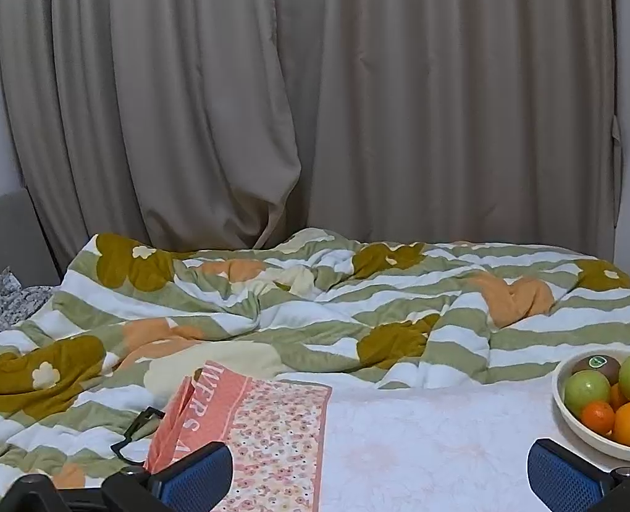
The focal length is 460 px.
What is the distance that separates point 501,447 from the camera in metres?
0.417

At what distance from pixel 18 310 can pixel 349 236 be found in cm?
114.8

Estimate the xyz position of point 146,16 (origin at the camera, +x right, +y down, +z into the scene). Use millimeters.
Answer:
(-577, -815, 1326)

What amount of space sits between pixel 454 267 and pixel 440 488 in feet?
3.118

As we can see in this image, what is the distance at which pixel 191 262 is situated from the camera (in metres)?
1.311

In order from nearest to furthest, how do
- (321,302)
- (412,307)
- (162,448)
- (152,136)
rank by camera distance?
(162,448)
(412,307)
(321,302)
(152,136)

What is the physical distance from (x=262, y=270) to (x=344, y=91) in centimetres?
64.1

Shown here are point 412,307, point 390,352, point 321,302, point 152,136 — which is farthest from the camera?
point 152,136

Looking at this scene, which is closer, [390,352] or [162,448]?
[162,448]

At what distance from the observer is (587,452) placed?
15.03 inches

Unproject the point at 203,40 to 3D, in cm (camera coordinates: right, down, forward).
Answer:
(-36.8, -69.6, 133.4)

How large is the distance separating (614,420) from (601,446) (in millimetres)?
33

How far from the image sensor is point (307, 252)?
4.665 feet

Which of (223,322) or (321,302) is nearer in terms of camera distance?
(223,322)

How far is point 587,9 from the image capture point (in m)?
1.204

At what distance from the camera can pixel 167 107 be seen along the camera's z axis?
142.2 cm

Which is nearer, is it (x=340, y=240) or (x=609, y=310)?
(x=609, y=310)

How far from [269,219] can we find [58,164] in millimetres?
860

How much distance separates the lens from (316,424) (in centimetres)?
49.0

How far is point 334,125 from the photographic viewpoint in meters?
1.482

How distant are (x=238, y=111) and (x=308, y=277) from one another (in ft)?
1.928

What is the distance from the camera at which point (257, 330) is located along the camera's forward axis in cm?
110.2

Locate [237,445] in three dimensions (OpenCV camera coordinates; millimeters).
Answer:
(-89, 203, 471)
